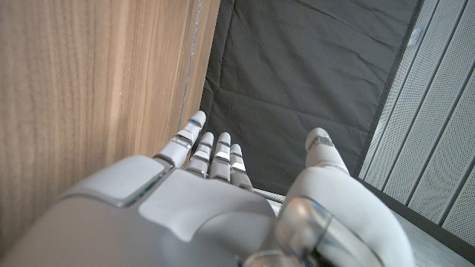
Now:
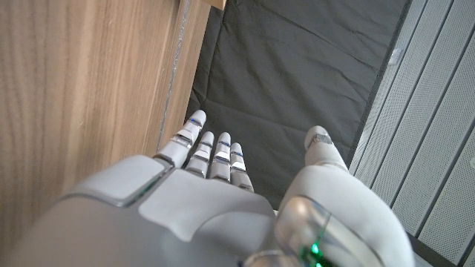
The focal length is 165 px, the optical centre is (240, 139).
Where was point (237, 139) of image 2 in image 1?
[250, 127]
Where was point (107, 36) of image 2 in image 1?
[141, 9]
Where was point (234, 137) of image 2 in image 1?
[248, 125]
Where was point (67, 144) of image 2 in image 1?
[110, 112]
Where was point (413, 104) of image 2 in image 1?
[435, 86]
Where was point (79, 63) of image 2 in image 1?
[119, 32]
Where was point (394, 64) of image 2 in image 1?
[413, 46]
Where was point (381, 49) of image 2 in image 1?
[401, 26]
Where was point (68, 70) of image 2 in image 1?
[111, 38]
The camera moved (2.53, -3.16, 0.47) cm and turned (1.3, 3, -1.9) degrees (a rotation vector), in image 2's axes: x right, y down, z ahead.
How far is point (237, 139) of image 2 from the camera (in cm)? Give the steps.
Same point in image 1: (250, 127)
Lens distortion: small
With the camera's turn undone = (250, 127) rotated by (-1.3, -3, 1.9) degrees = (242, 131)
Disparity in y = 131 − 139 = -8 px, too small to triangulate
Estimated depth ≈ 73.0 cm
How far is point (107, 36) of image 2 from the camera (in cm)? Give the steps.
Same point in image 1: (141, 9)
Lens distortion: small, but non-square pixels can throw off triangulation
Estimated depth ≈ 17.5 cm
